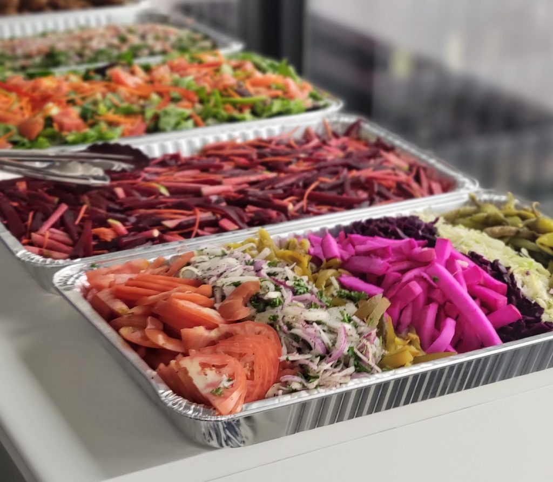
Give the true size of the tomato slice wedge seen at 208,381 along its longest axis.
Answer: Around 7.1 centimeters.
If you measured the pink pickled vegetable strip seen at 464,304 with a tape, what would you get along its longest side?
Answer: Around 9.4 centimeters.
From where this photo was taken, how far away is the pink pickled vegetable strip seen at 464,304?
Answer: Around 116.0 centimeters.
